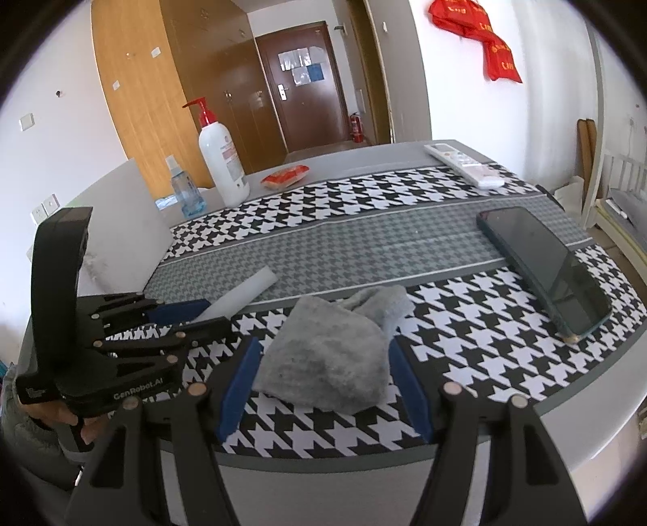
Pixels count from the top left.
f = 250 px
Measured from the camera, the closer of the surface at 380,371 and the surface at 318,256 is the surface at 380,371.
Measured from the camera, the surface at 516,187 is 26.3 centimetres away.
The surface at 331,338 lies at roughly 14.0 centimetres from the camera.
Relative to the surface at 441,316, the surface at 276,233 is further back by 12.9 centimetres.
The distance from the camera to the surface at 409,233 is 23.3 centimetres.
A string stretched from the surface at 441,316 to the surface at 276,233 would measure 20.5 centimetres.
